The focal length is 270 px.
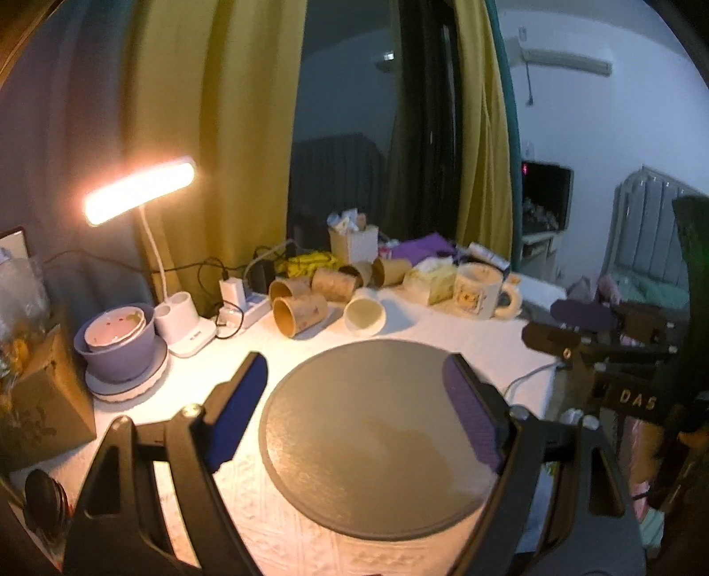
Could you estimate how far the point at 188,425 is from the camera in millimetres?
65

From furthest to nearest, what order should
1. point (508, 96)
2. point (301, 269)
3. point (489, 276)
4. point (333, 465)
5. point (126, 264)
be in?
1. point (508, 96)
2. point (301, 269)
3. point (489, 276)
4. point (126, 264)
5. point (333, 465)

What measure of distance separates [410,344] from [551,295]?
42.5 cm

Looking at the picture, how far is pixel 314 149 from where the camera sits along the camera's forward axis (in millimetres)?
777

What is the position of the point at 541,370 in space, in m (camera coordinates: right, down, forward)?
(0.303, 0.133, 0.345)

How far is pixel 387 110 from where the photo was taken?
1036 millimetres

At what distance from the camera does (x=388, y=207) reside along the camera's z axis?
1252 millimetres

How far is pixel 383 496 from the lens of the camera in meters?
0.203

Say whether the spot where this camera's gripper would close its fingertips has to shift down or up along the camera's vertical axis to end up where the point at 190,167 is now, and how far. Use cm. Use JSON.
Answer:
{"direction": "up", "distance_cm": 18.7}

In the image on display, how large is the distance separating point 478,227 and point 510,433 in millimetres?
1254

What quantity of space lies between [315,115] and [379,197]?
51.0 centimetres

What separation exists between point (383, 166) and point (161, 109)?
997 mm

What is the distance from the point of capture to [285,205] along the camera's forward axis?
1.833ft

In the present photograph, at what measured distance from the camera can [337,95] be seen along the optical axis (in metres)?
0.783

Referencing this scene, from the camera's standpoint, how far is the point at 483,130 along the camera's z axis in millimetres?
985

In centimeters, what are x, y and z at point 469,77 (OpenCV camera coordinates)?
(52.4, -93.7, 85.9)

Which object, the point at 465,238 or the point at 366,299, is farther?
the point at 465,238

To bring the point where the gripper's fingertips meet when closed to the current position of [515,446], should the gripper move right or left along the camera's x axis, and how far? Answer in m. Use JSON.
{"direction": "right", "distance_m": 0.047}

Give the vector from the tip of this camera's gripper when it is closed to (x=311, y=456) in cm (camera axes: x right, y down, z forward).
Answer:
(-4.4, 14.7, 11.9)

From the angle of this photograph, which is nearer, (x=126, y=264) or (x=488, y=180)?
(x=126, y=264)

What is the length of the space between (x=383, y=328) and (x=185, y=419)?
426 millimetres

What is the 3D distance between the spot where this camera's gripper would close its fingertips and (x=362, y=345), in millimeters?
309

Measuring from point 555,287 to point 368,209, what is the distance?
0.794 m

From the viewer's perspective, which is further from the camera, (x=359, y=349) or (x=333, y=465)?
(x=359, y=349)

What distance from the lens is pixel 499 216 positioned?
1118mm

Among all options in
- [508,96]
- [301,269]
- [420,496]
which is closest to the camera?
[420,496]

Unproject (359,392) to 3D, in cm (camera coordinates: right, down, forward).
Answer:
(0.9, 13.9, 34.0)
